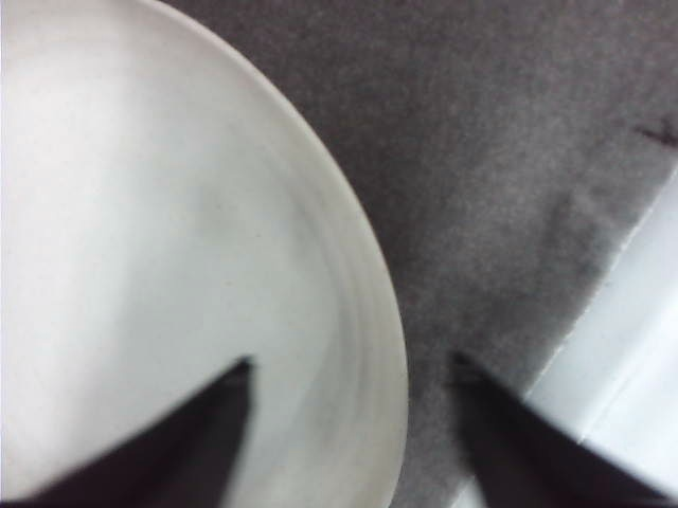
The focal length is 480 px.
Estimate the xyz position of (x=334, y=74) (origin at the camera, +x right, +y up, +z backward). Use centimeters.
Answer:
(-0.5, 4.7, -12.7)

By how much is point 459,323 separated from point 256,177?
7.1 cm

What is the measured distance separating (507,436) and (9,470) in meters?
0.204

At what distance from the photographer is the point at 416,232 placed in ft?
0.431

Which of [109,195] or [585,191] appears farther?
[109,195]

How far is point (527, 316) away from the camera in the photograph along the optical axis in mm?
129

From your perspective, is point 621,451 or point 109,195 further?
point 109,195

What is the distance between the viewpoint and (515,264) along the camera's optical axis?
0.127m

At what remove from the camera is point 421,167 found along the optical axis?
0.127 meters

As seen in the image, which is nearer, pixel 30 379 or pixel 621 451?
pixel 621 451

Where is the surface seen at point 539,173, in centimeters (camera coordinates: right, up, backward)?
(4.6, 2.0, -12.0)

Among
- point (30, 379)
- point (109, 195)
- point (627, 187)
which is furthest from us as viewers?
point (30, 379)

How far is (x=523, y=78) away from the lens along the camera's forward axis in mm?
116

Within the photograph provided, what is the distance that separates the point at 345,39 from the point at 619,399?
11.8 centimetres

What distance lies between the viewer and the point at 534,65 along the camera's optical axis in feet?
0.376

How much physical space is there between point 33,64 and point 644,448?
206 millimetres

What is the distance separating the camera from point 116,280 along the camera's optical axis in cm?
16.3

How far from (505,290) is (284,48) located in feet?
0.288

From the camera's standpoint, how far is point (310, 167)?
0.435 ft

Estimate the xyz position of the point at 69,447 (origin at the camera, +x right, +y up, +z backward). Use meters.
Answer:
(-0.110, -0.076, -0.188)

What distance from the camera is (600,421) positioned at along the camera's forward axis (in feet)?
0.427

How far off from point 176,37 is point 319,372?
0.104 meters

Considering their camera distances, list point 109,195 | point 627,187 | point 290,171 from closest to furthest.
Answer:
point 627,187, point 290,171, point 109,195
